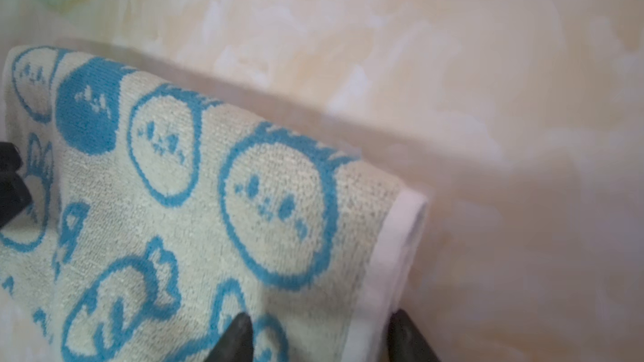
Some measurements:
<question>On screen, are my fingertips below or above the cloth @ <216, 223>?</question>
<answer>below</answer>
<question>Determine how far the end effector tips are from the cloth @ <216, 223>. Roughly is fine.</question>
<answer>approximately 5 cm</answer>
